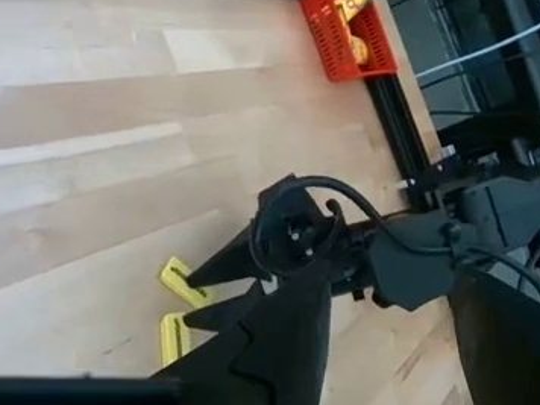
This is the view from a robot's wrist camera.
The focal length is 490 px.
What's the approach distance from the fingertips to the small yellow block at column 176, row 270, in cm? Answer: 29.5 cm.
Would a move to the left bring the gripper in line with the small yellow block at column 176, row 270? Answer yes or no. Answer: Yes.
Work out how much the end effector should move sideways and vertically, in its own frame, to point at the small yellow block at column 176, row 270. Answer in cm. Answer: Left 16.2 cm and down 15.7 cm.
